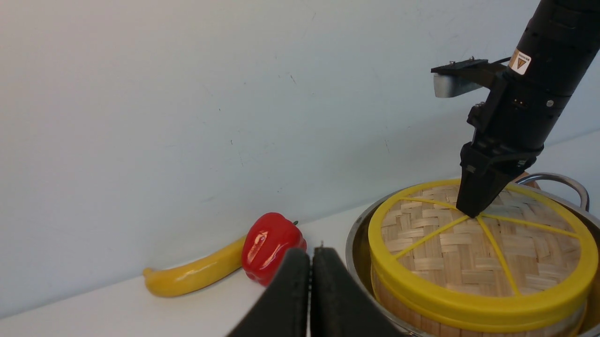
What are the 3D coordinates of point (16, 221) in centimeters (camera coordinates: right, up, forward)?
(-34.8, -5.8, 51.7)

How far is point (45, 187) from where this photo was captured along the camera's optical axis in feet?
1.672

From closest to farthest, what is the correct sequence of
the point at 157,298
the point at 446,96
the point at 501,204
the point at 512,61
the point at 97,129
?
the point at 512,61 < the point at 446,96 < the point at 501,204 < the point at 97,129 < the point at 157,298

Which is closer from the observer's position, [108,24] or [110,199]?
[108,24]

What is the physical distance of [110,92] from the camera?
48.6cm

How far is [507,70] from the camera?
1.167 feet

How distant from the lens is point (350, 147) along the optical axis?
618 mm

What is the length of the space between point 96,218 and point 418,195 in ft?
1.323

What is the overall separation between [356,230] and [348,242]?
0.057 ft

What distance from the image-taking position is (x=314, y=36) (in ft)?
1.750

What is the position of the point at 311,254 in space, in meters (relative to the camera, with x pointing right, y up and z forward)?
(0.013, -0.104, 0.543)

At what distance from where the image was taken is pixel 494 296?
350 mm

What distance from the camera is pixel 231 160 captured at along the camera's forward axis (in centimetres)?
56.9

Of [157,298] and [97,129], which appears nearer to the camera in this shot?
[97,129]

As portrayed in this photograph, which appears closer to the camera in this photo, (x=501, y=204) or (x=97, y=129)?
(x=501, y=204)

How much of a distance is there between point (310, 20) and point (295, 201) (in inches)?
9.98

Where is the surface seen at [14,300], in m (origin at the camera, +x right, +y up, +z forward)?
(-0.379, -0.167, 0.559)

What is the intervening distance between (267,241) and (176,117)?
7.49 inches

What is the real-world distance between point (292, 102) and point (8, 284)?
43.7 centimetres

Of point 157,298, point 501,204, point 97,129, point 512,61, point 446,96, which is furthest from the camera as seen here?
point 157,298

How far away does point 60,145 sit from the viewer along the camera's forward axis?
0.495 metres

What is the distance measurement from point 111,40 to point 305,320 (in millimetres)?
469

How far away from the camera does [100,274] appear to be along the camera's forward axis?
58.2 cm
